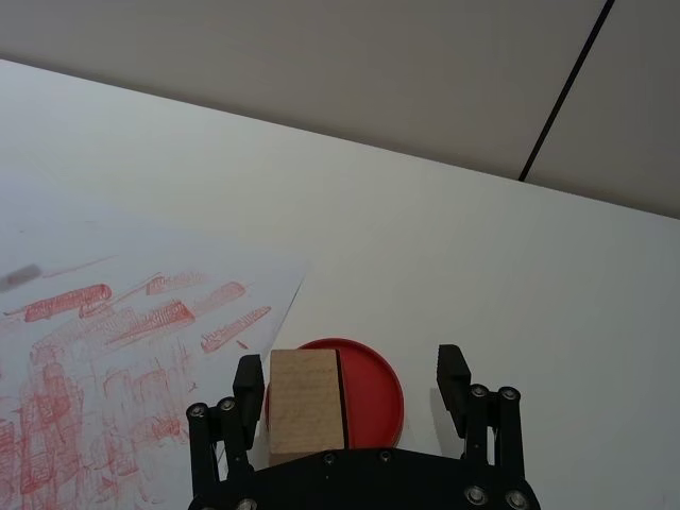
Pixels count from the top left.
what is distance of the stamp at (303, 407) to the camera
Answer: 17.4 cm
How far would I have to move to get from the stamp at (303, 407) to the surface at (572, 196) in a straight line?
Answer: 25.4 cm
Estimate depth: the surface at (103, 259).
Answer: 25.7 cm
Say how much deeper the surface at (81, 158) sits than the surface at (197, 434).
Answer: 17.3 cm
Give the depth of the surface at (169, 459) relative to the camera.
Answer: 18.5 cm
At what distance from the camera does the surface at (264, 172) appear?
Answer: 31.6 cm
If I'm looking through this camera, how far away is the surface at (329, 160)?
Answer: 32.5 cm
